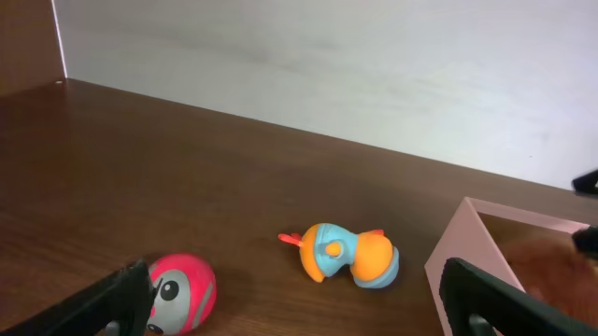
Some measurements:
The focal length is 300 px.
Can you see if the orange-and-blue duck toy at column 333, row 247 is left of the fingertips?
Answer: no
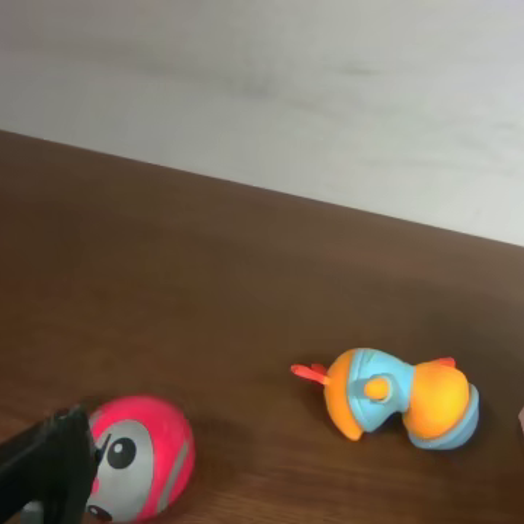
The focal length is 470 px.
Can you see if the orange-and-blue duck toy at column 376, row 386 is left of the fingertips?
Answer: no
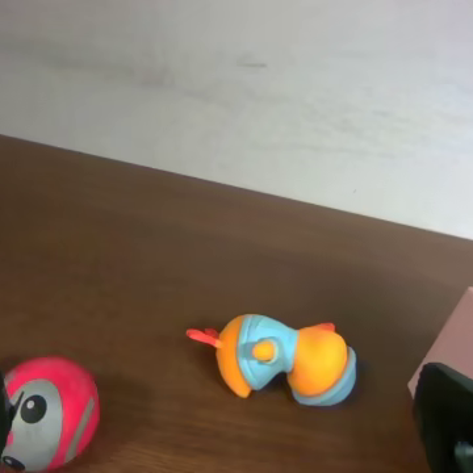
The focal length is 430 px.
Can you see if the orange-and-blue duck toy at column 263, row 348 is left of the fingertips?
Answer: no
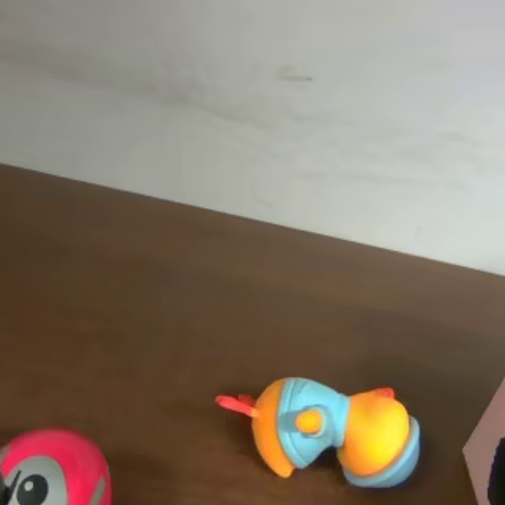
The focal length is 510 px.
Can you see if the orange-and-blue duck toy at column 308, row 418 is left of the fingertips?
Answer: no
